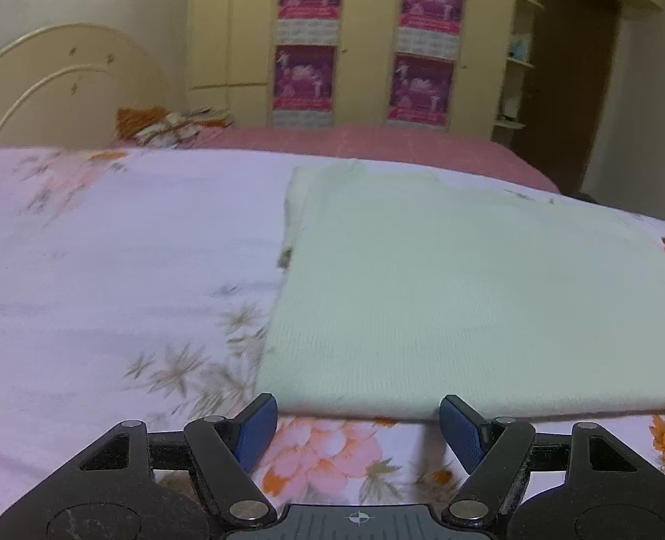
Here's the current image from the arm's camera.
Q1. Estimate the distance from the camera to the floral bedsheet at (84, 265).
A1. About 0.7 feet

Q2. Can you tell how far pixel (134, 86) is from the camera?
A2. About 4.8 feet

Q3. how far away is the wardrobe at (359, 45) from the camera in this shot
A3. About 6.6 feet

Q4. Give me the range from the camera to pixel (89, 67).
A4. About 3.6 feet

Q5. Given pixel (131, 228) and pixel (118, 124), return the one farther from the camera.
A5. Pixel (118, 124)

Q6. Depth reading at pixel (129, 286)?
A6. About 0.6 feet

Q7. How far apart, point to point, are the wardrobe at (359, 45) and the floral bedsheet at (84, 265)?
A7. About 7.5 feet

